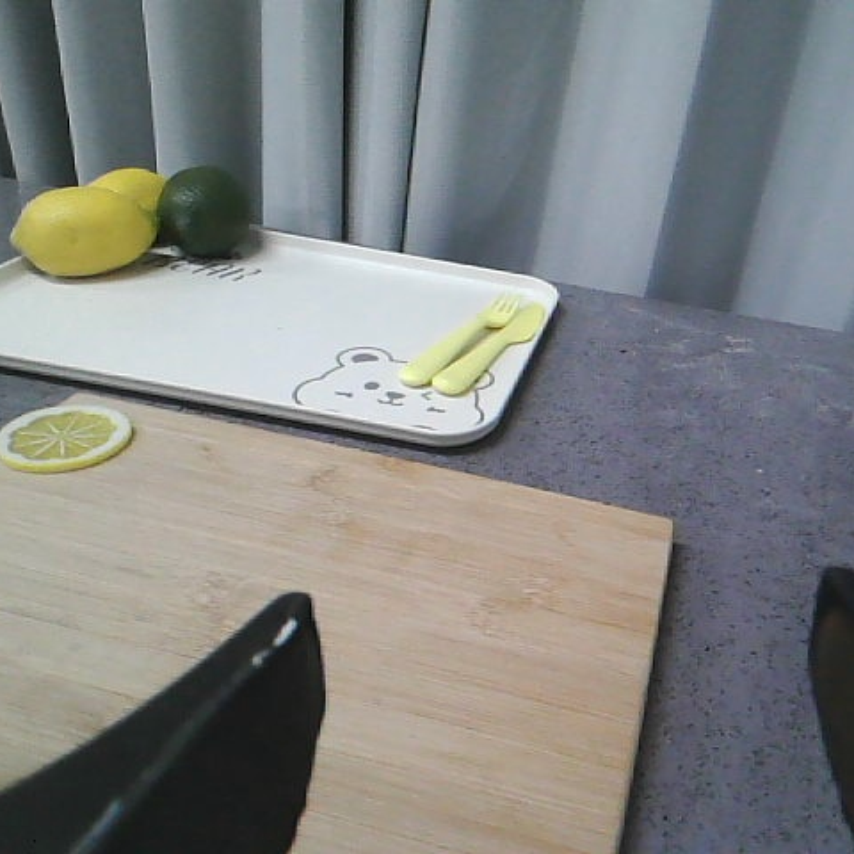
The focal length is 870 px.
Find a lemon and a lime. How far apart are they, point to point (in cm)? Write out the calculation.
Lemon: pixel (73, 230), depth ≈ 60.6 cm
Lime: pixel (203, 205), depth ≈ 66.5 cm
Gap across the image ≈ 7.2 cm
Depth gap = 66.5 - 60.6 = 5.9 cm
Distance = √(gap across the image² + depth gap²) = √(7.2² + 5.9²) = 9.3 cm
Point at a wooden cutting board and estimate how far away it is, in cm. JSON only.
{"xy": [488, 609], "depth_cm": 36.0}
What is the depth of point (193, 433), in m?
0.447
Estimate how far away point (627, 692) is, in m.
0.329
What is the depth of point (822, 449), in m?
0.547
